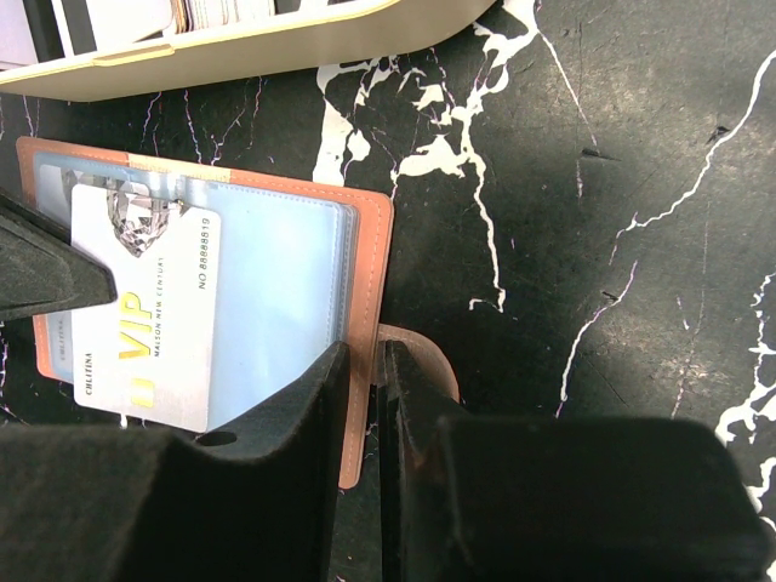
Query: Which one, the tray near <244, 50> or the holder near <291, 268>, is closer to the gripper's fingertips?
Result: holder
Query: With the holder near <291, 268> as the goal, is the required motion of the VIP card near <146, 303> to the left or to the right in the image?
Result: right
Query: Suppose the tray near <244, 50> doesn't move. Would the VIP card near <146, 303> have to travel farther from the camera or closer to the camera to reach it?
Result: closer
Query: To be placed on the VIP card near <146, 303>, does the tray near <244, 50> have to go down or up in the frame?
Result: down
